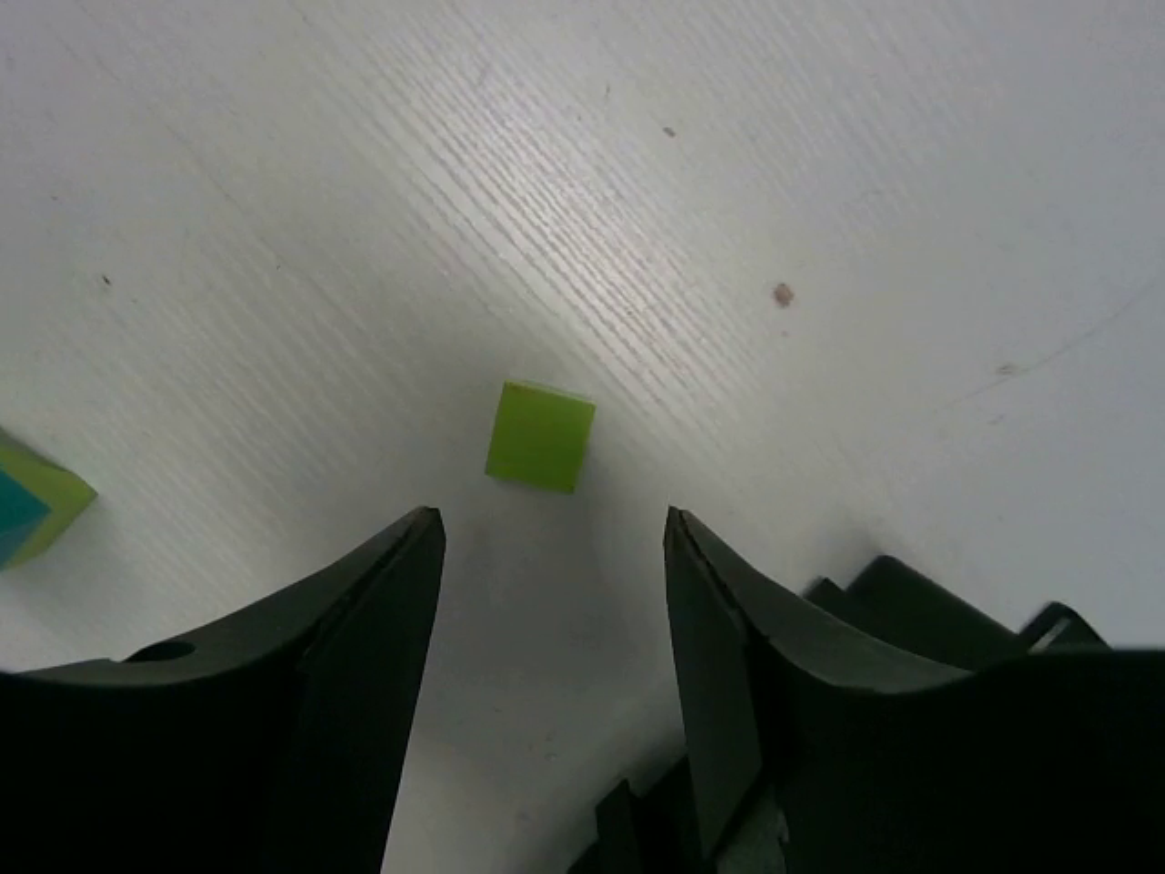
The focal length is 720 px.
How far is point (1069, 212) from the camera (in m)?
0.20
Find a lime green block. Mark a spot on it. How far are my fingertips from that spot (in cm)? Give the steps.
Where the fingertips would meet: at (552, 527), depth ≈ 14.9 cm
Lime green block: at (543, 423), depth ≈ 17.9 cm
Forward = object depth − fingertip depth = 17.9 − 14.9 = 3.0 cm
Right of the fingertips ≈ -0.4 cm
Down from the fingertips ≈ -2.3 cm
Straight-line distance = √(forward² + right² + down²) = √(3.0² + (-0.4)² + (-2.3)²) = 3.8 cm
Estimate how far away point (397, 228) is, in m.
0.19
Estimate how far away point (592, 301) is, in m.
0.20
